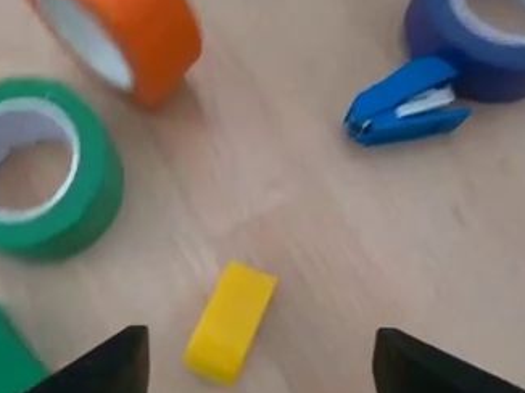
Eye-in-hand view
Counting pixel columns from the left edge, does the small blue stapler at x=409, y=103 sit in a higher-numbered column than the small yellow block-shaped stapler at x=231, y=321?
yes
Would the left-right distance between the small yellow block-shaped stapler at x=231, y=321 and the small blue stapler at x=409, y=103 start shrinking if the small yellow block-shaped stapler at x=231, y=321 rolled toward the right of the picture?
yes
